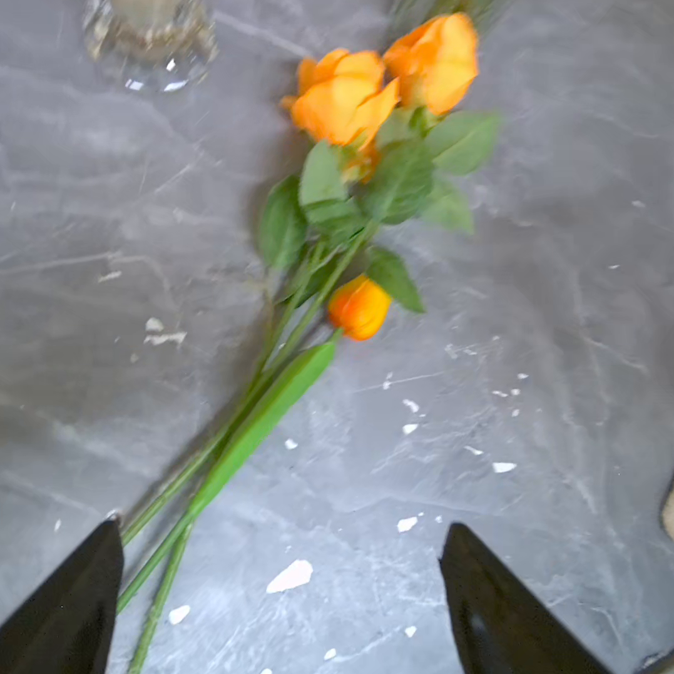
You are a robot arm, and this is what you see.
For my lab report, what is the width of the orange bud at [358, 308] in m? Reply in plain English.
I'd estimate 0.034 metres.
Where along the depth axis is the orange bud at [358, 308], counting from the camera in m? Reply in plain English.
It's 0.257 metres away.
